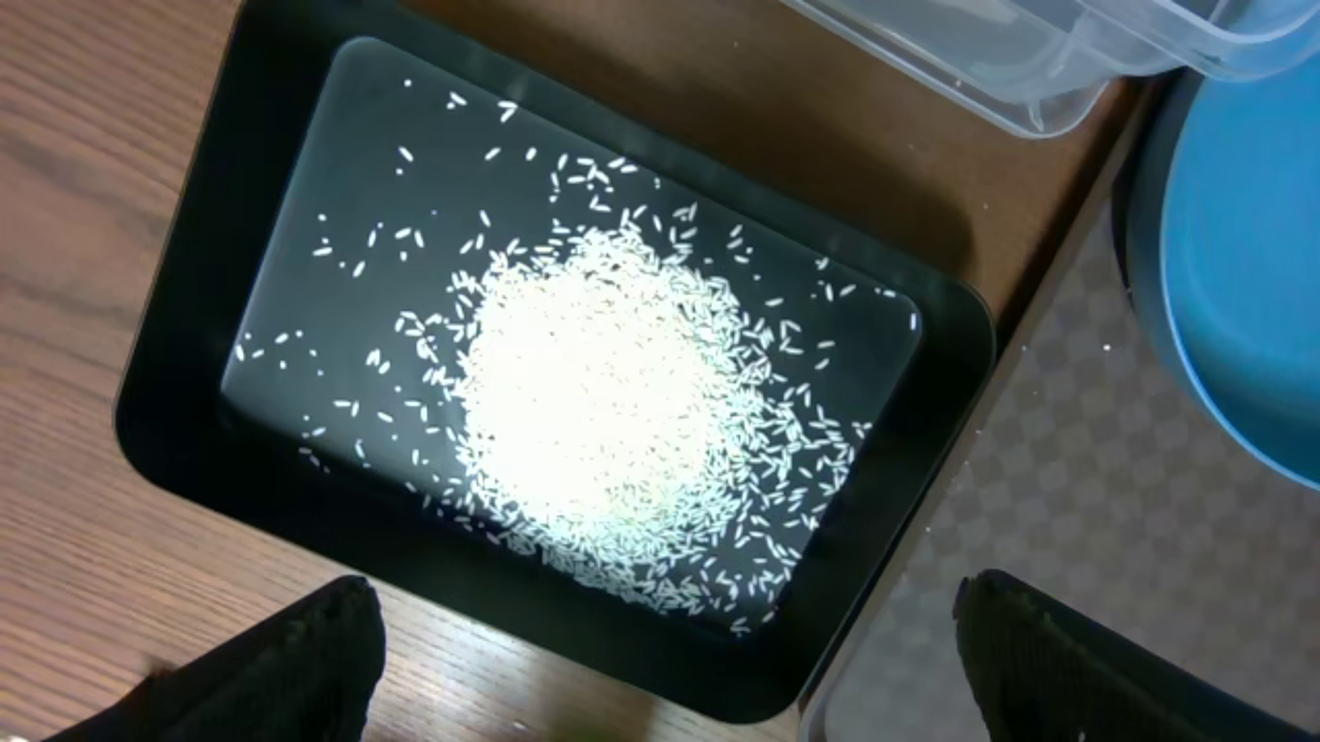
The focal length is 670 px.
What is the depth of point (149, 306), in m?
0.224
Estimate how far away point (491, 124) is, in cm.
24.8
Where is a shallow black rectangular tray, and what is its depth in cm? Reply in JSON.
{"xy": [190, 444], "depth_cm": 25.8}
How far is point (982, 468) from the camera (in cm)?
27.5
